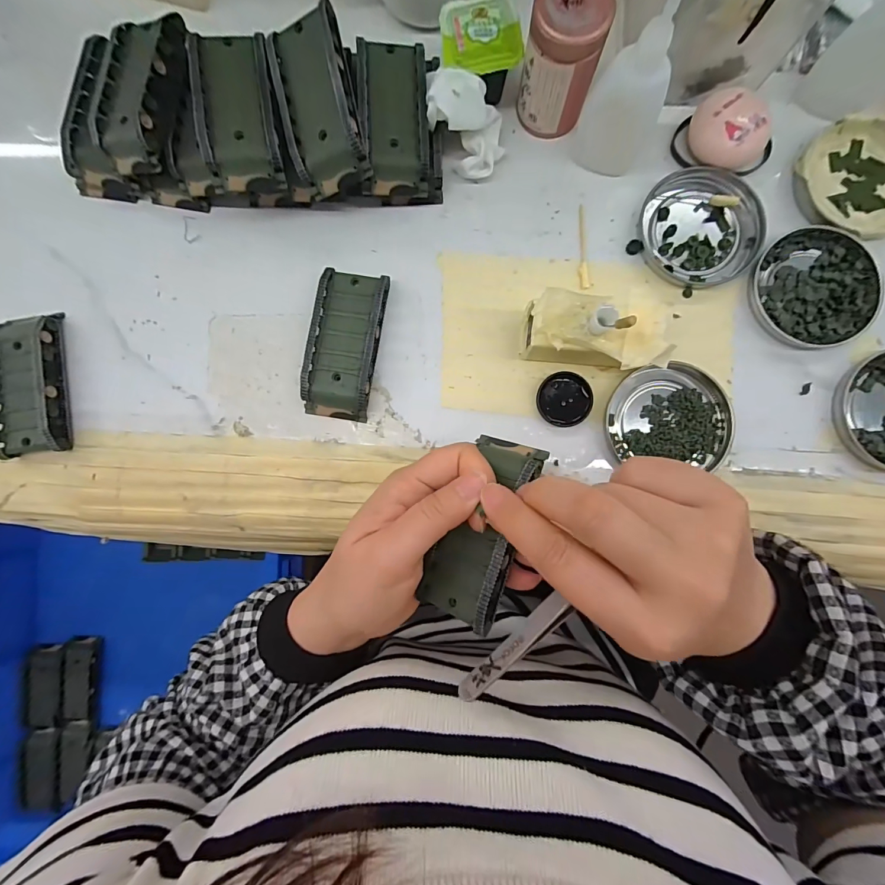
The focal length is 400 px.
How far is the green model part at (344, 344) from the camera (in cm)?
26.7
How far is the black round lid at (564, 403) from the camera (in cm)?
26.6
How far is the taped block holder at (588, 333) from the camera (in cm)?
25.2
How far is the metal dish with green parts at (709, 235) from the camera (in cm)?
26.9
